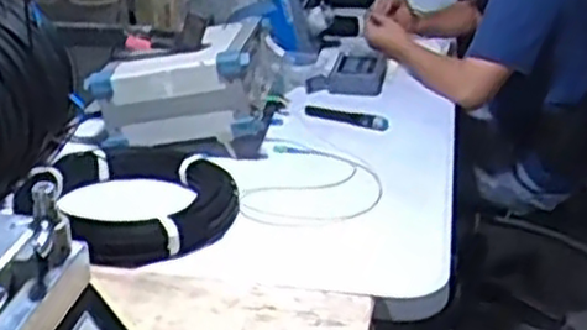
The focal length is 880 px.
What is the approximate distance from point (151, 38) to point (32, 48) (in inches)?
8.83

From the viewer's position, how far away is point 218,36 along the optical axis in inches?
63.19

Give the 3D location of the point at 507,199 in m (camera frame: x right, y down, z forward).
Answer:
(0.483, 0.079, 2.011)

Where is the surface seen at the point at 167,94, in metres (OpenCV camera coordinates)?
(-0.220, -0.122, 1.539)

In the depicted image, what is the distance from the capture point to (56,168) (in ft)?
4.720

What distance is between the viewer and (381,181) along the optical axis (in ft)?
5.026

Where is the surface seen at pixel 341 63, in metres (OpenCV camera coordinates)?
(0.103, -0.217, 1.919)

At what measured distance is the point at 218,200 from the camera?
4.418 ft

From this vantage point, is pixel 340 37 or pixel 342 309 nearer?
pixel 342 309

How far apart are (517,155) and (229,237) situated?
1024mm

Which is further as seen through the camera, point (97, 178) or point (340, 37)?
point (340, 37)

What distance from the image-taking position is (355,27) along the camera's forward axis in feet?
7.150

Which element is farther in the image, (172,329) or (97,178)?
(97,178)

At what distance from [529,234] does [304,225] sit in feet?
3.803

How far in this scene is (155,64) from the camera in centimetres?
156.2

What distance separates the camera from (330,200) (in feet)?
4.711

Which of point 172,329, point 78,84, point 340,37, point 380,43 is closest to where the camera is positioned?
point 172,329

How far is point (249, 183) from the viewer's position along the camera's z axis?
4.846ft

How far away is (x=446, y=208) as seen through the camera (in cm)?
154.5

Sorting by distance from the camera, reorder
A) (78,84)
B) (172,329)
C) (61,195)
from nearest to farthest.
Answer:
(172,329) < (61,195) < (78,84)

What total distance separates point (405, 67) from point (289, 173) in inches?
21.08

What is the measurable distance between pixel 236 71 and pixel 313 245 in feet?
1.085

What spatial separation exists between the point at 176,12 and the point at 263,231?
2.340 feet
